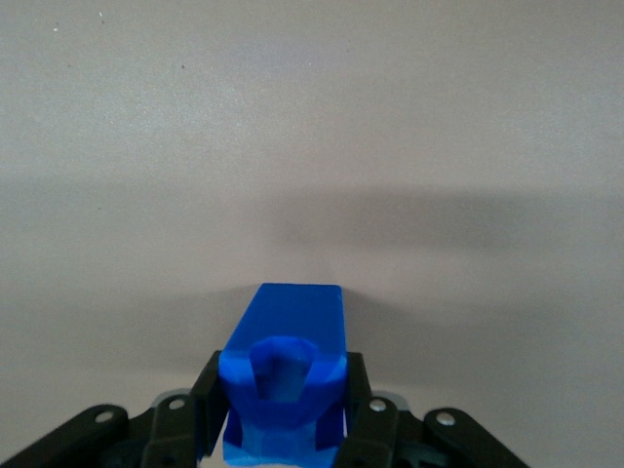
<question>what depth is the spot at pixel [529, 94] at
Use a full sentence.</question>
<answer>The spot at pixel [529, 94] is at a depth of 183 millimeters.</answer>
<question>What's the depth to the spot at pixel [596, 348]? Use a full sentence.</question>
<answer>Relative to the camera, the spot at pixel [596, 348] sits at a depth of 203 millimeters.</answer>
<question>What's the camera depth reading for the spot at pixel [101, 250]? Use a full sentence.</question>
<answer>Relative to the camera, the spot at pixel [101, 250] sits at a depth of 210 millimeters.</answer>
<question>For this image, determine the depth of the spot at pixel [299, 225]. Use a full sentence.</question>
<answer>The spot at pixel [299, 225] lies at roughly 201 millimeters from the camera.</answer>
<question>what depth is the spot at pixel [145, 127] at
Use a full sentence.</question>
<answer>The spot at pixel [145, 127] sits 196 millimeters from the camera.</answer>
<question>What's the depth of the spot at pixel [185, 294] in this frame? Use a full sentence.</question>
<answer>The depth of the spot at pixel [185, 294] is 211 millimeters.</answer>
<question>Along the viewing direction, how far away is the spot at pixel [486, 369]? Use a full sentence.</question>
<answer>The camera is separated from the spot at pixel [486, 369] by 208 millimeters.</answer>
